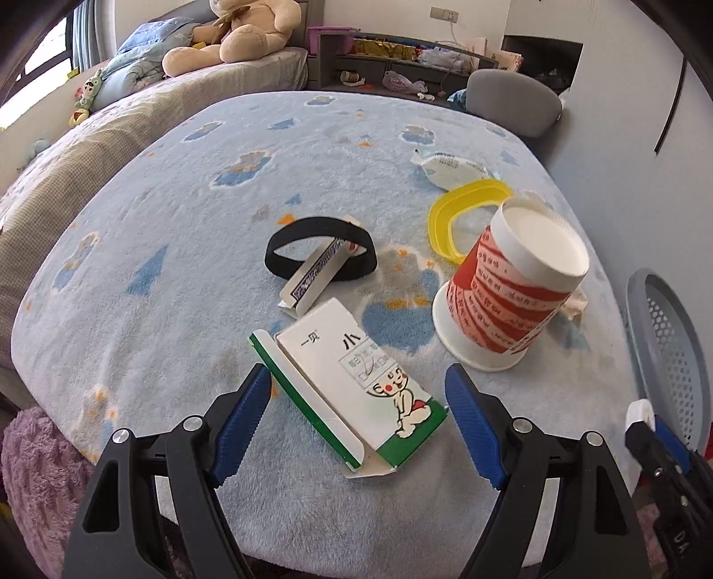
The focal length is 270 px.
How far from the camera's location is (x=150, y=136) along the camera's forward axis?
415 millimetres

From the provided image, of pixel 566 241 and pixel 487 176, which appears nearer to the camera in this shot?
pixel 566 241

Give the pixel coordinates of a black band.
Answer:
[321,226]

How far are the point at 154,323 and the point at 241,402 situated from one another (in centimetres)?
11.7

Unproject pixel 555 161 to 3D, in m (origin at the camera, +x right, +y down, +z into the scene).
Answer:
(0.700, -0.505, 0.685)

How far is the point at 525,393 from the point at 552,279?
8.5cm

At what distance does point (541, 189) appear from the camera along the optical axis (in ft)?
0.954

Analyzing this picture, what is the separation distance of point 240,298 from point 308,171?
160 millimetres

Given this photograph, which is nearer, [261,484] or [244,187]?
[261,484]

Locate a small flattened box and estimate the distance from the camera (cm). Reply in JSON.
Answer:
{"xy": [317, 276], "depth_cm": 16.2}

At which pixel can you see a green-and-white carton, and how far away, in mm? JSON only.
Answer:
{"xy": [357, 383], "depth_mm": 120}

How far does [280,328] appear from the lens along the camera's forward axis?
154 mm

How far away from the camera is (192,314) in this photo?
154 mm

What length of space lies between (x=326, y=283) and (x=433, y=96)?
1388mm

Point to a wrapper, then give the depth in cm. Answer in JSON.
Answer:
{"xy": [450, 167], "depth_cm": 22.8}

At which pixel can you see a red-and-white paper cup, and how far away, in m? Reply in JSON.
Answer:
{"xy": [513, 290], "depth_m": 0.106}

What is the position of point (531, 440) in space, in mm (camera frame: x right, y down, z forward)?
(52, 41, 63)

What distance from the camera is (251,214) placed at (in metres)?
0.210

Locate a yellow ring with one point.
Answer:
(464, 214)

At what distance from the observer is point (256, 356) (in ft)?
0.471

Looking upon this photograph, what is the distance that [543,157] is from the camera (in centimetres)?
76.0

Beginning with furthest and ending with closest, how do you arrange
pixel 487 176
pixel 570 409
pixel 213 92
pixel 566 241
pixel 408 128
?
pixel 213 92 → pixel 408 128 → pixel 487 176 → pixel 570 409 → pixel 566 241

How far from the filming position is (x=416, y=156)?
0.754 feet
